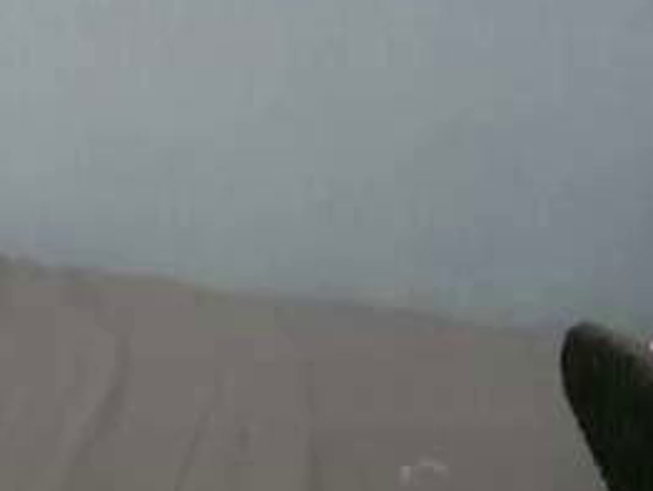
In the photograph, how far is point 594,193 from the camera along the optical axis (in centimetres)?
68.0

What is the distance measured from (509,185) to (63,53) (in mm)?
372

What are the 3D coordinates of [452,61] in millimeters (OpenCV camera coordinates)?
(92, -105, 660)

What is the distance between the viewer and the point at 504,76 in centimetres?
66.2

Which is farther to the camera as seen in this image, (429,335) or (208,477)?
(429,335)

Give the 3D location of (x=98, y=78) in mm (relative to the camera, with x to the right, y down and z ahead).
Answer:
(-192, -105, 667)

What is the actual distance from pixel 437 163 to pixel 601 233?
13.6cm

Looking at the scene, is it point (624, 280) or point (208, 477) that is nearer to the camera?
point (208, 477)

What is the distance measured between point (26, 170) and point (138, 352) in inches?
9.43

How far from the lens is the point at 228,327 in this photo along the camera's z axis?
55.7cm

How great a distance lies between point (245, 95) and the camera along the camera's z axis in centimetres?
66.8

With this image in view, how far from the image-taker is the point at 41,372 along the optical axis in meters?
0.48

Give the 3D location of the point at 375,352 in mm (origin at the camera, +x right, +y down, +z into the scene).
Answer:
(30, 55, 555)

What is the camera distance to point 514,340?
0.59 metres

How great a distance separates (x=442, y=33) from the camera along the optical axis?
656mm

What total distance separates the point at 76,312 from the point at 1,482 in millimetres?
168

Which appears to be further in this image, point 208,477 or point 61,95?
point 61,95

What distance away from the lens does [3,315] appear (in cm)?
53.9

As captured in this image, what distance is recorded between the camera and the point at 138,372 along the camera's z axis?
49.6 cm

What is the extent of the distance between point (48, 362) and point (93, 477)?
0.345 feet

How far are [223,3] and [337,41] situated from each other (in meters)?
0.09
